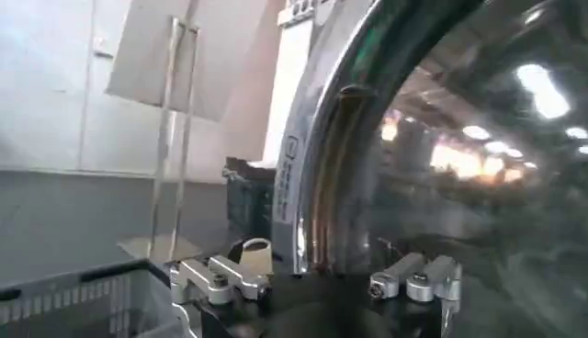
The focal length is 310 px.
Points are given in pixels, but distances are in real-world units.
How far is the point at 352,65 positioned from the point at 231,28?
1228 millimetres

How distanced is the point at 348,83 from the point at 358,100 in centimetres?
1.9

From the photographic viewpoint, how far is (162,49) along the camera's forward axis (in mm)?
1190

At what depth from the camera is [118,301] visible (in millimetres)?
694

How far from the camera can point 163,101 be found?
49.52 inches

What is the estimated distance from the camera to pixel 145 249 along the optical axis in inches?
53.03

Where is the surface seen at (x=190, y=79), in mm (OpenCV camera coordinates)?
(-457, -407, 1295)

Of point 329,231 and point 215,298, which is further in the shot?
point 329,231

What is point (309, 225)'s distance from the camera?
0.30 meters

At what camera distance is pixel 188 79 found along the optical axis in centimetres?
129.4

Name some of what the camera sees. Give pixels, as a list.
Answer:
- chrome ring (317, 138)

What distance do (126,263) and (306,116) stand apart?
65.8cm

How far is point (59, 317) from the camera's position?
1.994 ft

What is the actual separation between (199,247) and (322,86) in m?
1.37

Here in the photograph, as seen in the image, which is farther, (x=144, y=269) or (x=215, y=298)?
(x=144, y=269)

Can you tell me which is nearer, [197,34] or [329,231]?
[329,231]

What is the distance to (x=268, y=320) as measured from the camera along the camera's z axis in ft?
0.40

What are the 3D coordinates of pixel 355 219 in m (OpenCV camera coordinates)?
(0.058, 0.045, 0.310)
